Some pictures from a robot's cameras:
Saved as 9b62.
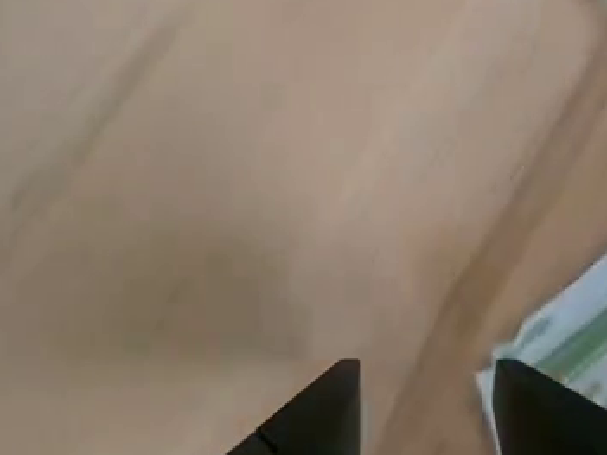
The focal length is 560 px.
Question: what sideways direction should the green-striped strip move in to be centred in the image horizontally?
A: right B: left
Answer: B

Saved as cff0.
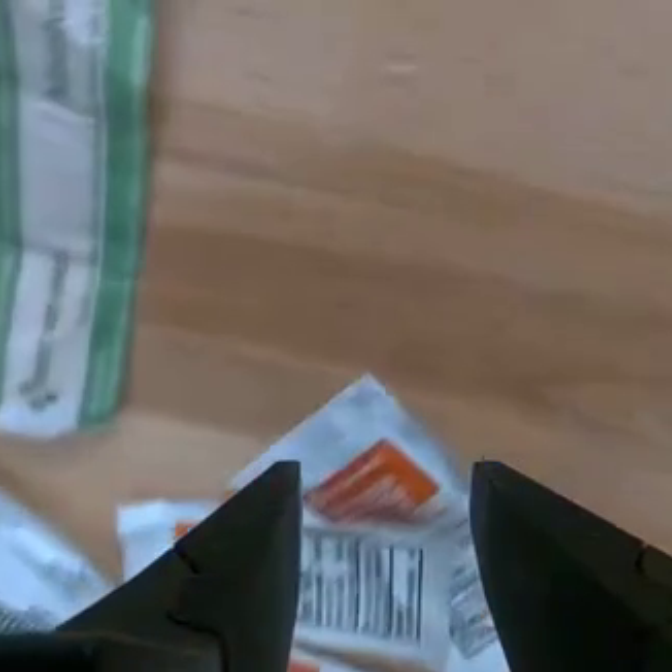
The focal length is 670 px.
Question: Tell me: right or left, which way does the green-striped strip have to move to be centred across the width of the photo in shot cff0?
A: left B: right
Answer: B

